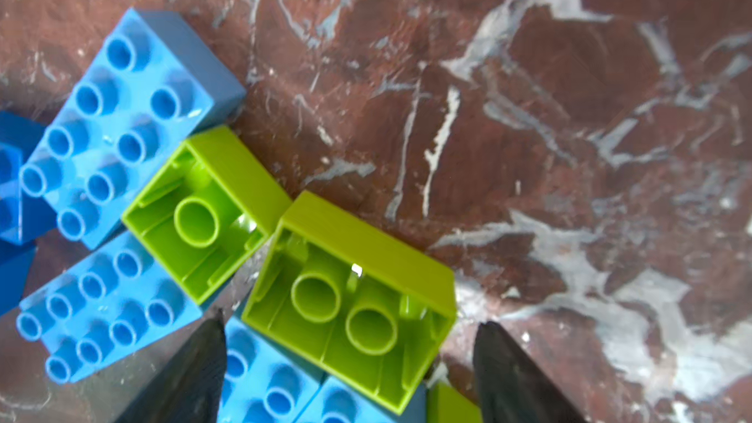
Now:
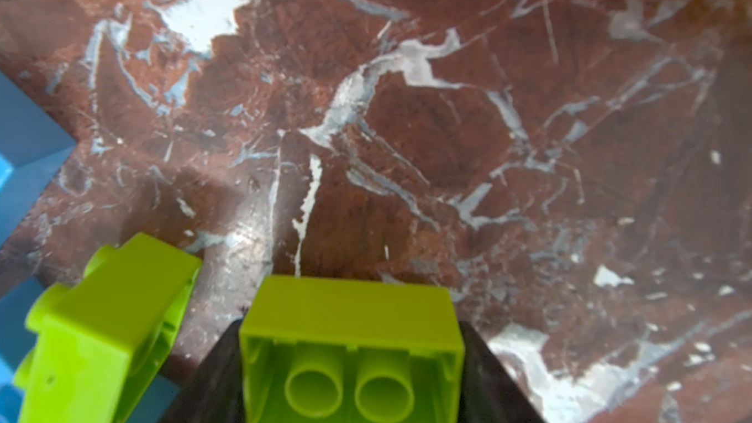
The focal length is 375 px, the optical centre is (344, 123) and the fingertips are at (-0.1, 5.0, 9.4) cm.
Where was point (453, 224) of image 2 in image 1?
[591, 161]
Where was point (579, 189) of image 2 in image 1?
[736, 129]
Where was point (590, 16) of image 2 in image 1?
out of view
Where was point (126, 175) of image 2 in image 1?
[274, 103]
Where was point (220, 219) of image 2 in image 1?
[355, 148]
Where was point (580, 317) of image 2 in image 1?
[728, 268]
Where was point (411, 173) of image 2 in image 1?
[550, 107]
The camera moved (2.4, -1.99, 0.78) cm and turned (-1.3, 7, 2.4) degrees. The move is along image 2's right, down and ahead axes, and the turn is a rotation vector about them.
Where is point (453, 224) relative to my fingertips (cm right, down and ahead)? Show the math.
In image 1: (591, 161)
Lens distortion: small
Corrected for the turn = (591, 161) rotated by (1.3, -7, -2.4) degrees = (531, 141)
Parallax in y = 141 - 224 = -83 px
Pixels from centre = 141 - 123 = 18 px
Depth = (focal length · move down - pixels from centre · move ahead) / parallax = (375 · (-1.99) - 18 · 0.78) / (-83) = (-746.25 - 14.04) / (-83) = -760.29 / (-83) = 9.2 cm
Right of the camera ≈ 2.7 cm
Down from the camera ≈ 2.3 cm
Offset = (right, down, depth) - fingertips = (2.7, 2.3, 9.2) - (-0.1, 5.0, 9.4) = (2.8, -2.7, -0.2) cm
Between the fingers? no
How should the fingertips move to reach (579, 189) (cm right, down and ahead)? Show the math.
In image 1: (736, 129)
Lens distortion: small
Corrected for the turn = (736, 129) rotated by (1.3, -7, -2.4) degrees = (650, 107)
Parallax in y = 107 - 189 = -82 px
Pixels from centre = 107 - 123 = -16 px
Depth = (focal length · move down - pixels from centre · move ahead) / parallax = (375 · (-1.99) - (-16) · 0.78) / (-82) = (-746.25 - (-12.48)) / (-82) = -733.77 / (-82) = 8.9 cm
Right of the camera = (x - centre x) · depth / focal length = (579 - 344) · 8.9 / 375 = 5.6 cm
Down from the camera = (y - centre y) · depth / focal length = (189 - 123) · 8.9 / 375 = 1.6 cm
Offset = (right, down, depth) - fingertips = (5.6, 1.6, 8.9) - (-0.1, 5.0, 9.4) = (5.7, -3.4, -0.5) cm
Between the fingers? no
